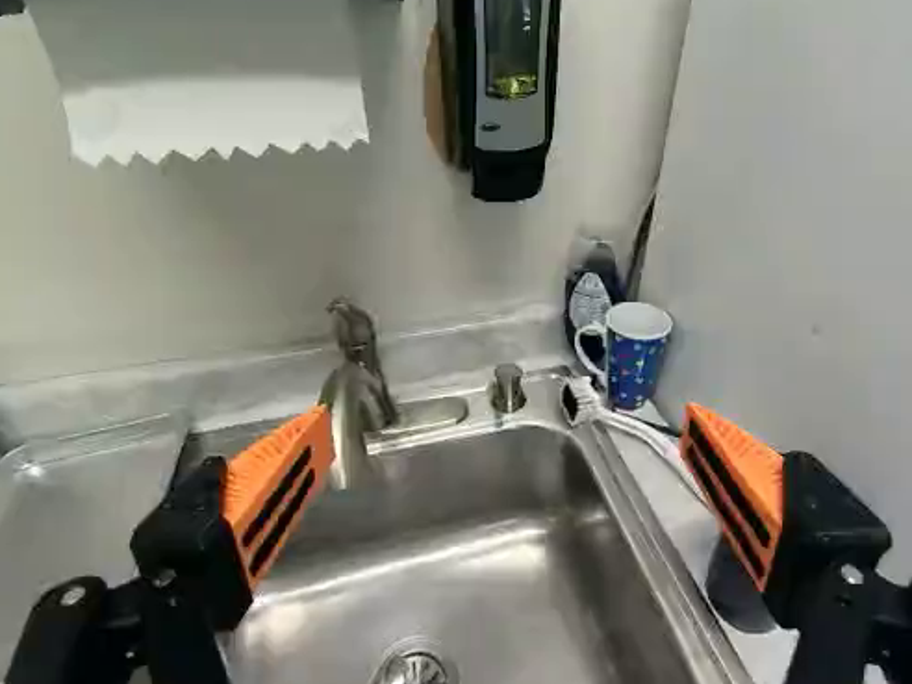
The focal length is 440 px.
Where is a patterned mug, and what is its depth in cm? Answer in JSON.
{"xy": [636, 354], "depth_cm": 59.0}
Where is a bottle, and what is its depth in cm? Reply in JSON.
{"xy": [590, 291], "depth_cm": 64.2}
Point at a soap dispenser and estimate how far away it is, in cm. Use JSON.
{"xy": [512, 25], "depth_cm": 41.7}
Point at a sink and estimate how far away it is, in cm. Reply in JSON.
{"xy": [451, 555], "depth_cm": 67.5}
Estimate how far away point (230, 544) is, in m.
0.116
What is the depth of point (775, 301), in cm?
43.2
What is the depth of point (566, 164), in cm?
60.9
